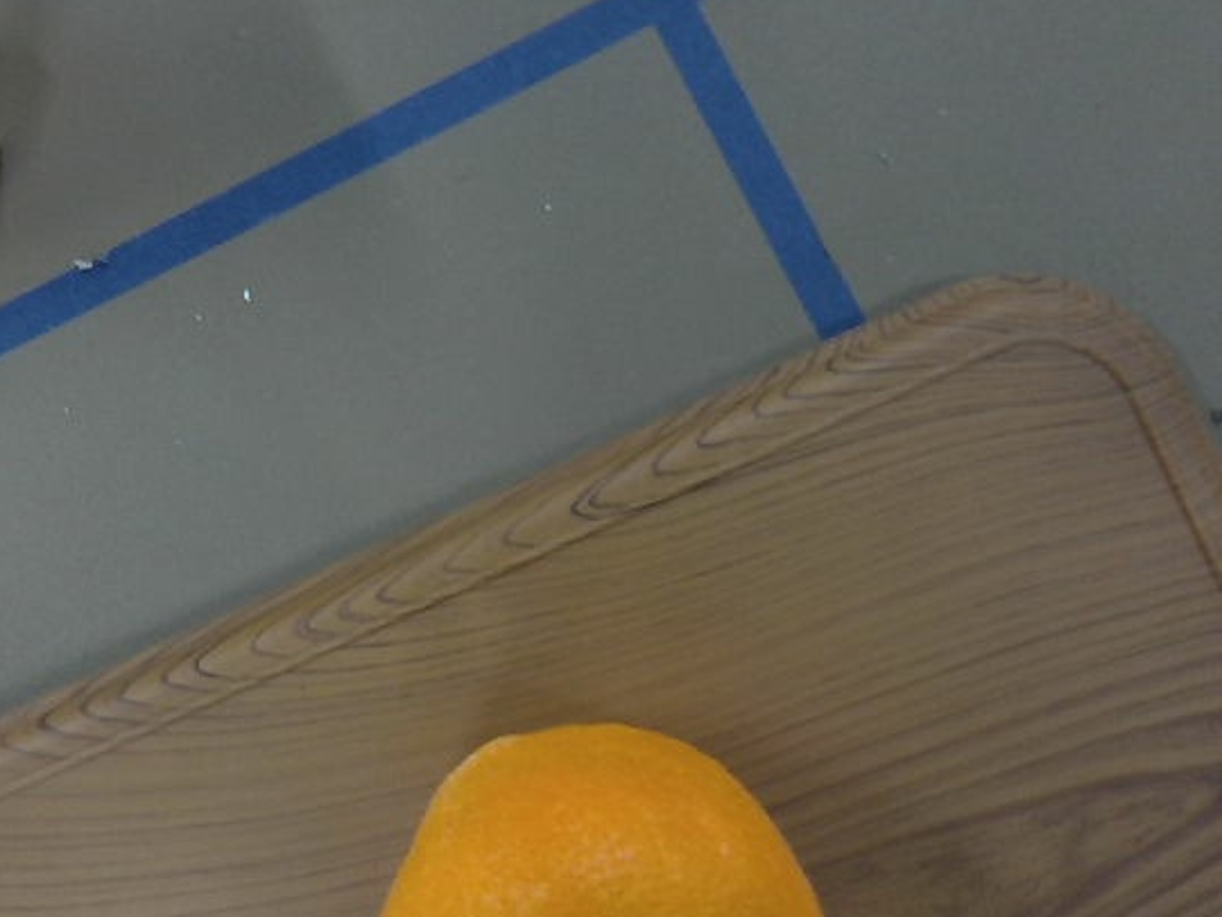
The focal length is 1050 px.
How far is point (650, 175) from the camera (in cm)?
22.0
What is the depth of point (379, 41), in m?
0.225
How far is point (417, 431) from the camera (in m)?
0.220
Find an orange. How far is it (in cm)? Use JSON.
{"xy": [584, 845], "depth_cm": 15.1}
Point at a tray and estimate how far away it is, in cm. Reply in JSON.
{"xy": [908, 571], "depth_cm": 19.9}
